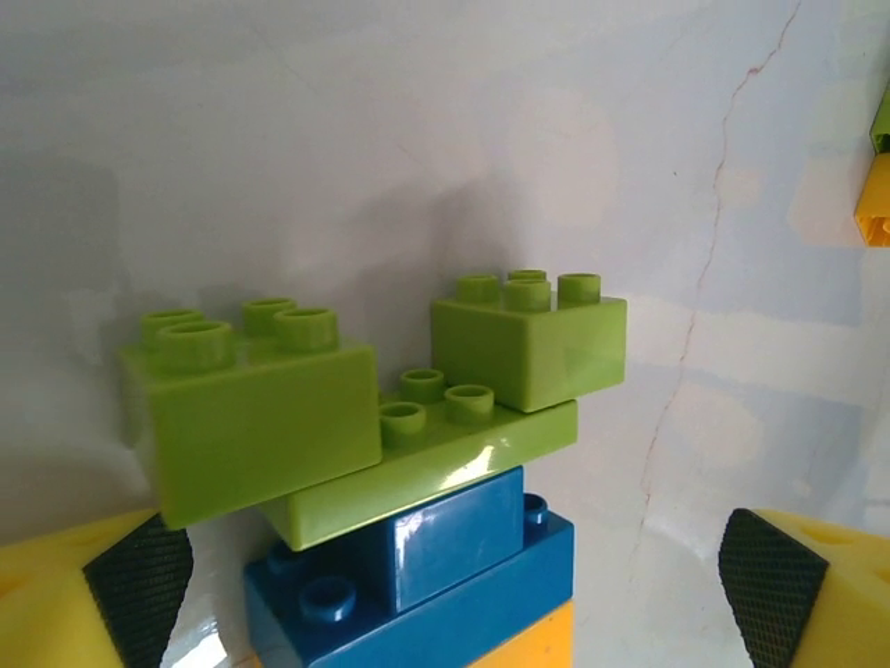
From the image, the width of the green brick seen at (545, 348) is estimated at 42 millimetres.
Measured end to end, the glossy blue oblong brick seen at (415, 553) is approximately 32 millimetres.
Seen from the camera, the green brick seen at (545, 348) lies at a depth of 105 millimetres.
